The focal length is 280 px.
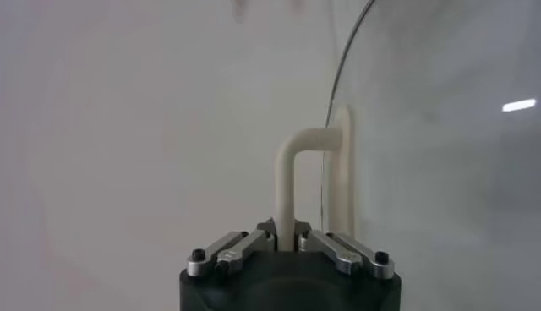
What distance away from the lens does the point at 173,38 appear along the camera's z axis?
599 millimetres

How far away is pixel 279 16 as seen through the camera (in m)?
0.59

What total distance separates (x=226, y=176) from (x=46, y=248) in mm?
422

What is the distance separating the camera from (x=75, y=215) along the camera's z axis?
1.960 feet

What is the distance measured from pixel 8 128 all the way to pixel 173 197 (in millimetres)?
399

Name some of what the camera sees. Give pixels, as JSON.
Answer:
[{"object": "glass", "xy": [423, 127]}]

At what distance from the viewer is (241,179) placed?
591mm

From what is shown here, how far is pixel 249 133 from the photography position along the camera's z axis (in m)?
0.59

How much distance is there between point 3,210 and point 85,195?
182 mm

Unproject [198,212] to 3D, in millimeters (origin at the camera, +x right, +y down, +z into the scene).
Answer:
(-153, 111, 591)

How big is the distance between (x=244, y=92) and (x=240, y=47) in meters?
0.10

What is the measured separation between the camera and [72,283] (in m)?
0.59

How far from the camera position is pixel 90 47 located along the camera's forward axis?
0.60 metres

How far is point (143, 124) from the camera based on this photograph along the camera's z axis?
598 mm

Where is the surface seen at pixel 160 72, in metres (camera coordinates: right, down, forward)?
(-0.238, -0.189, 0.599)
